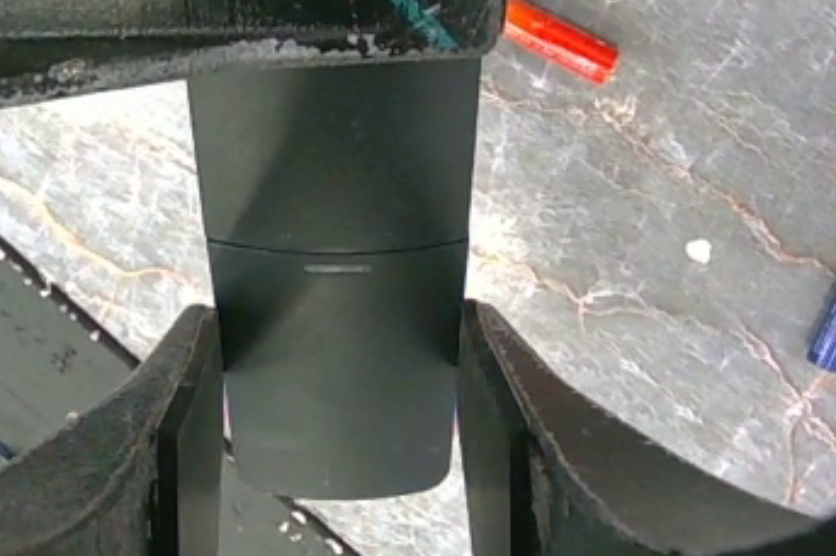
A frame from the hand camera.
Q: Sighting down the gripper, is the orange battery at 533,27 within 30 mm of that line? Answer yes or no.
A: no
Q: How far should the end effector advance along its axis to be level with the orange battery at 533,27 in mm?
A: 114 mm more.
